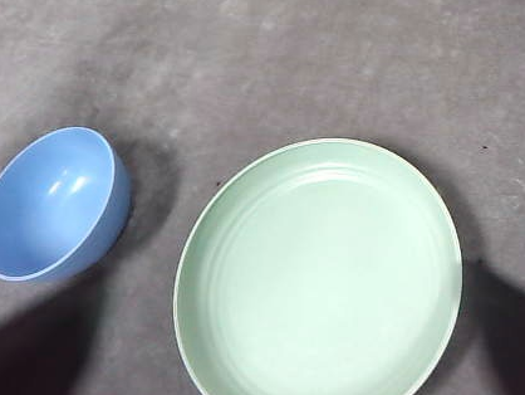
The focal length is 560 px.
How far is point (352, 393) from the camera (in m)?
0.340
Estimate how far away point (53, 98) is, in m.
0.613
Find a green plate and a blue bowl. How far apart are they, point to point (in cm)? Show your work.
Green plate: pixel (318, 287), depth ≈ 38.4 cm
Blue bowl: pixel (55, 209), depth ≈ 50.8 cm
Difference across the image ≈ 23.1 cm
Depth difference = 50.8 - 38.4 = 12.4 cm
Total distance = sqrt(difference across the image^2 + depth difference^2) = sqrt(23.1^2 + 12.4^2) = 26.2 cm
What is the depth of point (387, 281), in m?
0.367
